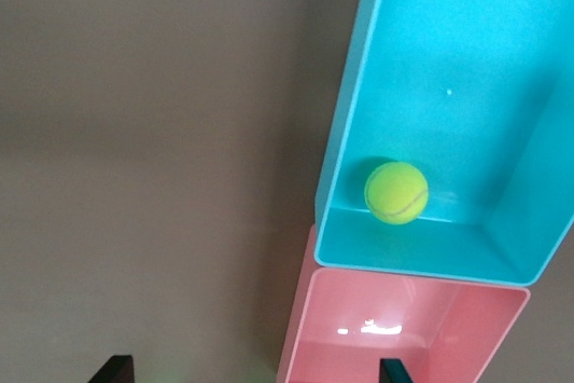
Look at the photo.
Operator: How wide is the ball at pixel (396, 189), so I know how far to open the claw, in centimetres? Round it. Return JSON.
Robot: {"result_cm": 6}
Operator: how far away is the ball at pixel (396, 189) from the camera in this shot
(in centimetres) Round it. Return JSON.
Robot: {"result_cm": 42}
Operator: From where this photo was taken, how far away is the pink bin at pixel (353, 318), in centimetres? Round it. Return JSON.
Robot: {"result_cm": 59}
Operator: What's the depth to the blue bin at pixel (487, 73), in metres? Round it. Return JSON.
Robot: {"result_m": 0.42}
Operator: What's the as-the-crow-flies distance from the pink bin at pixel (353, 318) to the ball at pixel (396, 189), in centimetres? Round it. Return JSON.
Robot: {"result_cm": 24}
